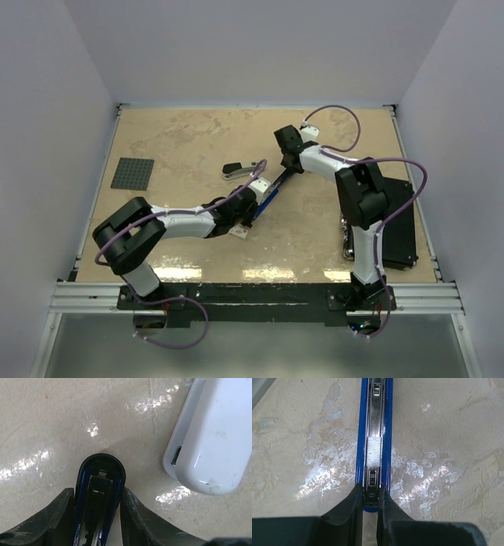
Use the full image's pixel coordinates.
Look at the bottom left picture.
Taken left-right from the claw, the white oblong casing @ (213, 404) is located 54 mm to the right.
